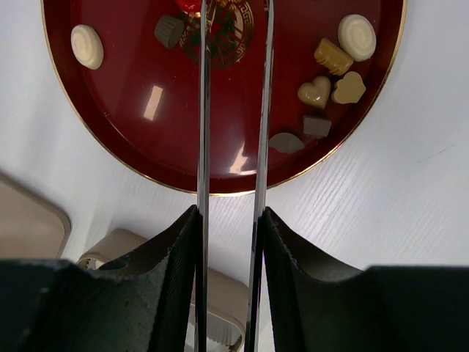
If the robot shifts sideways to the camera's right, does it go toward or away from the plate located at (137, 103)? away from
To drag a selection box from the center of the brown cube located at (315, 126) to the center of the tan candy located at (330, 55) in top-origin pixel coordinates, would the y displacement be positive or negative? negative
